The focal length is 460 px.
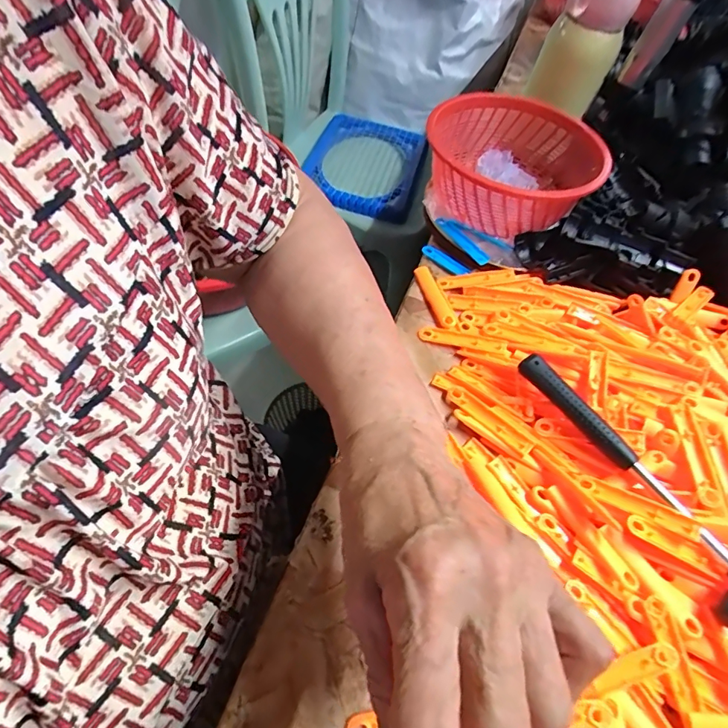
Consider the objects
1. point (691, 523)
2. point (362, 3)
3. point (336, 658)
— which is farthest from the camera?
point (362, 3)

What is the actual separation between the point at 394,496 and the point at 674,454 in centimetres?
25.4

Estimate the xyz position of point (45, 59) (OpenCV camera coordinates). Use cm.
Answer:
(-11.3, -10.8, 16.3)

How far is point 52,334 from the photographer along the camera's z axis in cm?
17.6

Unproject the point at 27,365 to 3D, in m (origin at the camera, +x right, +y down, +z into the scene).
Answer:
(-0.123, 0.001, 0.167)

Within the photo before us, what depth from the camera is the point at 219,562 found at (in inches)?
10.68

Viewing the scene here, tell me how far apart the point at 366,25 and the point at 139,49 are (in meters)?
1.046

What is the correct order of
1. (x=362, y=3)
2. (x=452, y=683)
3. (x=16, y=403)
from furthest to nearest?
1. (x=362, y=3)
2. (x=16, y=403)
3. (x=452, y=683)

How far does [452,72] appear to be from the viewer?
1.036m

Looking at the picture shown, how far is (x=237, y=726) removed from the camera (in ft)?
0.797

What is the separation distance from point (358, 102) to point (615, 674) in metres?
1.184

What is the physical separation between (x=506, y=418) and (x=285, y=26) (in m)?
0.894

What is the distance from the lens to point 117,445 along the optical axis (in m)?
0.204

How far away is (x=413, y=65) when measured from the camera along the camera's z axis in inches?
41.11

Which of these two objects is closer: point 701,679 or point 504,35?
point 701,679

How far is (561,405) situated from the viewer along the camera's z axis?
347 mm

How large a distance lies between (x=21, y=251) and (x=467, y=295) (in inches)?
13.89

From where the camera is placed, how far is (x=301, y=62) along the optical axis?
3.175 ft

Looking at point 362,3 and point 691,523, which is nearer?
point 691,523

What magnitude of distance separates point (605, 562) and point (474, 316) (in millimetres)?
224

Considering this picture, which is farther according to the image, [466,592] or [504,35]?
[504,35]

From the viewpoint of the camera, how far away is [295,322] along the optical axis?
0.952 ft

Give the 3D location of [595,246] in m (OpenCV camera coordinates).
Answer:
(0.216, -0.109, 0.429)
